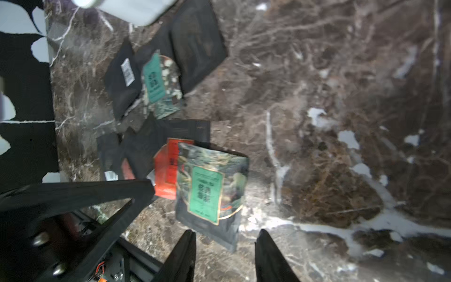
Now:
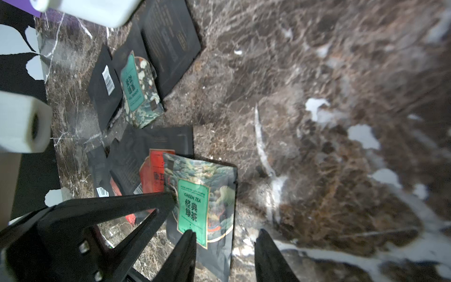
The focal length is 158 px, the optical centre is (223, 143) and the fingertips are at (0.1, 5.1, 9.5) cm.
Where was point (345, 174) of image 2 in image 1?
[333, 166]
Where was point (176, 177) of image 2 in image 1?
[190, 164]
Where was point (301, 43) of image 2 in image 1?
[308, 65]
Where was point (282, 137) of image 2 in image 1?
[288, 135]
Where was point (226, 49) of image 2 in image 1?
[246, 61]
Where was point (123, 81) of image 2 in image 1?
[145, 76]
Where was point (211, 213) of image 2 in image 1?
[224, 195]
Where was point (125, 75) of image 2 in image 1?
[148, 70]
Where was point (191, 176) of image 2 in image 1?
[206, 164]
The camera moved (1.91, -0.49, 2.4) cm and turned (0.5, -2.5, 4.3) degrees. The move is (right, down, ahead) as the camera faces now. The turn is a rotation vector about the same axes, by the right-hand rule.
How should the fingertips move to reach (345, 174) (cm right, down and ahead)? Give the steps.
In image 1: (333, 166)
Lens distortion: small
Corrected for the turn = (333, 166) rotated by (-0.5, 2.5, -4.3) degrees = (345, 159)
Parallax in y = 159 - 174 = -15 px
Pixels from centre = 159 - 143 = 16 px
Depth = (focal length * move down - pixels from centre * move ahead) / parallax = (158 * (-0.49) - 16 * 2.4) / (-15) = (-77.42 - 38.4) / (-15) = -115.82 / (-15) = 7.7 cm
Right of the camera = (x - centre x) * depth / focal length = (345 - 223) * 7.7 / 158 = 5.9 cm
Down from the camera = (y - centre y) * depth / focal length = (174 - 143) * 7.7 / 158 = 1.5 cm
From the fingertips = (right, down, depth) - fingertips = (5.9, 1.5, 7.7) - (0.1, 5.1, 9.5) = (5.8, -3.6, -1.8) cm
Would closing now pinch that exact spot? no
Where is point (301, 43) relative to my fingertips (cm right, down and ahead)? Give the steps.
In image 1: (308, 65)
Lens distortion: small
Corrected for the turn = (308, 65) rotated by (-0.5, 2.5, -4.3) degrees = (310, 58)
Parallax in y = 58 - 43 = 15 px
Pixels from centre = 58 - 143 = -85 px
Depth = (focal length * move down - pixels from centre * move ahead) / parallax = (158 * (-0.49) - (-85) * 2.4) / 15 = (-77.42 - (-204)) / 15 = 126.58 / 15 = 8.4 cm
Right of the camera: about 4.2 cm
Down from the camera: about -5.0 cm
From the fingertips = (right, down, depth) - fingertips = (4.2, -5.0, 8.4) - (0.1, 5.1, 9.5) = (4.1, -10.1, -1.1) cm
Would closing now pinch that exact spot? no
